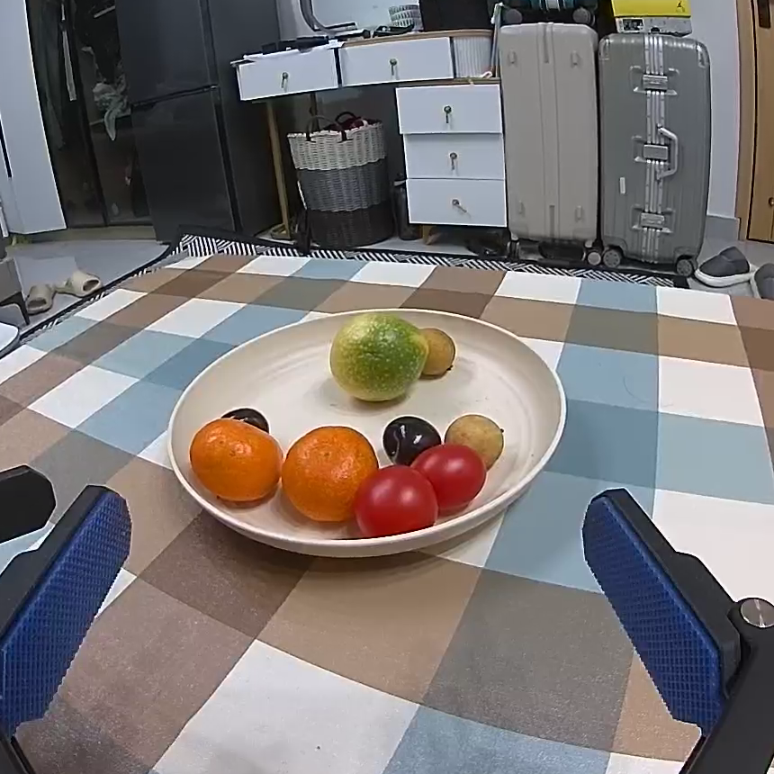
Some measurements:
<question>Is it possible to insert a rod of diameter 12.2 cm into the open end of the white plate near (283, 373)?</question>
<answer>yes</answer>
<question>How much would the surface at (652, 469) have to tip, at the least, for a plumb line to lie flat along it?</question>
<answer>about 90 deg</answer>
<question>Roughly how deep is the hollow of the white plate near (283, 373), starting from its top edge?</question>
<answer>about 2.6 cm</answer>
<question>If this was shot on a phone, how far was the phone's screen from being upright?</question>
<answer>about 33 deg</answer>
